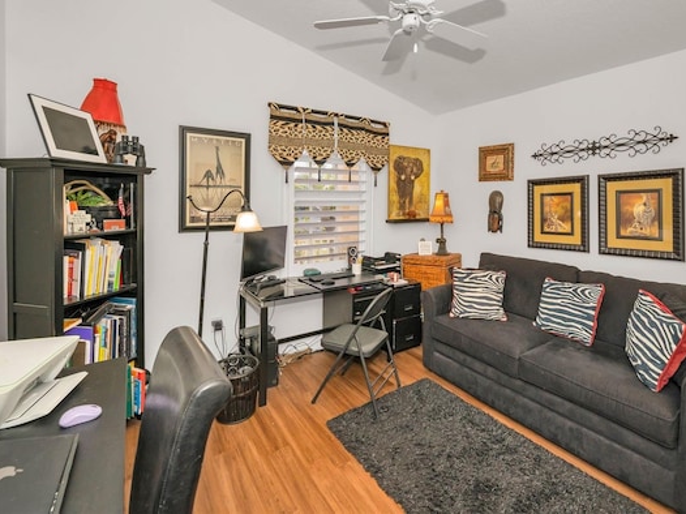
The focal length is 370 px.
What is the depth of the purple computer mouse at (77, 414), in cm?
104.2
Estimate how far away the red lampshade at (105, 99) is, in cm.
231.1
